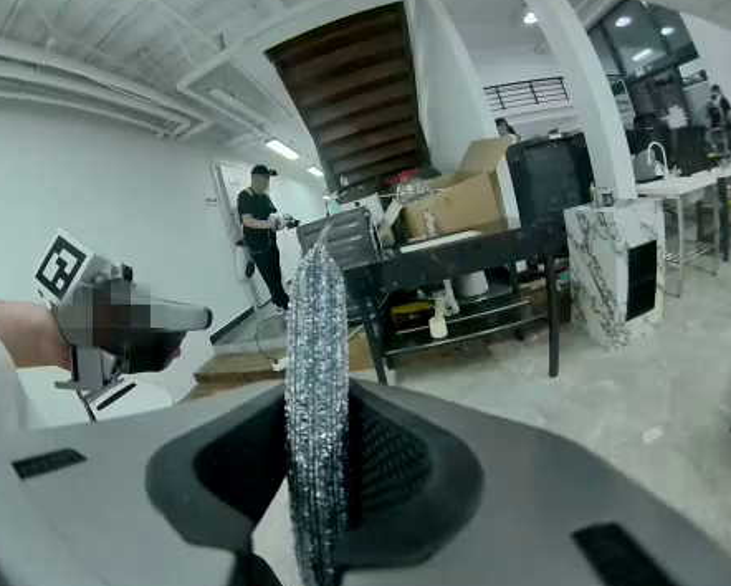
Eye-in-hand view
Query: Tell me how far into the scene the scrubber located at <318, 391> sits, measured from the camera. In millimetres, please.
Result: Its depth is about 88 millimetres.
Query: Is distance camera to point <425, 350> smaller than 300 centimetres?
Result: Yes
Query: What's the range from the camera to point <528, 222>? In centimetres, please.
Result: The camera is 110 centimetres from point <528, 222>.
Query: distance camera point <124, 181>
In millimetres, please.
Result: That's 1342 millimetres.
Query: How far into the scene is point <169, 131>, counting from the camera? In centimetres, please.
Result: It's roughly 172 centimetres from the lens.
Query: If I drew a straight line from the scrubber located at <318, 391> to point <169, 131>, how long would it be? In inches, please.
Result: That's roughly 118 inches.
